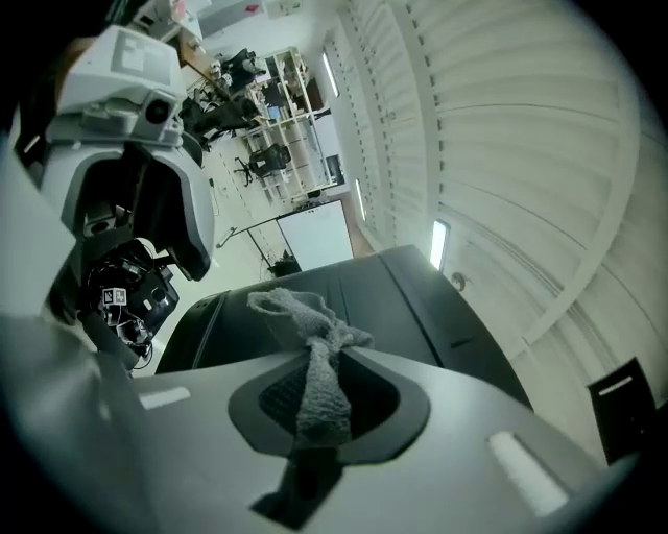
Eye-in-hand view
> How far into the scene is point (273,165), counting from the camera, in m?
2.754 m
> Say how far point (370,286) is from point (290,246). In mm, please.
2100 mm
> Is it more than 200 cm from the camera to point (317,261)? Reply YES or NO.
YES
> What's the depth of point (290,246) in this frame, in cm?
227.2 cm
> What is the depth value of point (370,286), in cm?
33.3 cm
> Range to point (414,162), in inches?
75.2 in
